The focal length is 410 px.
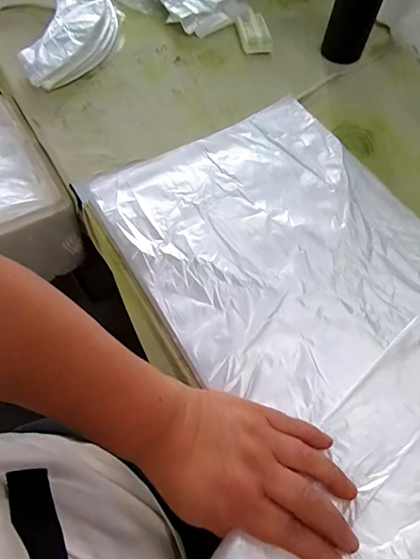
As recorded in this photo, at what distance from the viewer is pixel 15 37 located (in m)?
0.746

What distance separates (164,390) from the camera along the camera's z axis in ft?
1.054

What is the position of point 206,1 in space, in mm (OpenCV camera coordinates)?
(-5, -460, 638)

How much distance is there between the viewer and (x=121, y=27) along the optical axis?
632 mm

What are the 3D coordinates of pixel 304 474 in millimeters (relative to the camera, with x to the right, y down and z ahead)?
(70, 141, 317)

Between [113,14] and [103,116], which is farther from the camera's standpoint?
[113,14]

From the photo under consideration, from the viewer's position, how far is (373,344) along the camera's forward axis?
393 millimetres

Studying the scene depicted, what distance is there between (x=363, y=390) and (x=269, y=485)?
12.4 centimetres

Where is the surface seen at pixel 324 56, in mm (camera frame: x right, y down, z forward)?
(181, -355, 621)

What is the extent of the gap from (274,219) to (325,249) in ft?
0.209

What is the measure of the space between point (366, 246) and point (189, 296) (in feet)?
0.649

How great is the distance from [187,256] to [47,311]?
0.533 feet

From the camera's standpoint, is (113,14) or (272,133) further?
(113,14)

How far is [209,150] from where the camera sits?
19.25 inches

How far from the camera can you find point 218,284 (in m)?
0.413

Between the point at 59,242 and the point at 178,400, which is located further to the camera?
the point at 59,242

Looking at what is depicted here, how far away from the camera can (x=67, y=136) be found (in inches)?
21.23

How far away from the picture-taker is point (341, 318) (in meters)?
0.406

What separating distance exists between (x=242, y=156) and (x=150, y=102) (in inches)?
6.83

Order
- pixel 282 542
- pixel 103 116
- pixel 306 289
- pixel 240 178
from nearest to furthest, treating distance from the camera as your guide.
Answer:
pixel 282 542, pixel 306 289, pixel 240 178, pixel 103 116

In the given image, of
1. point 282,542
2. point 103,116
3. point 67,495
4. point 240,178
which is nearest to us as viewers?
point 282,542

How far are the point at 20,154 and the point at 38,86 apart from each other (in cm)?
10.0

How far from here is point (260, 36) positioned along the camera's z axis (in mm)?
601
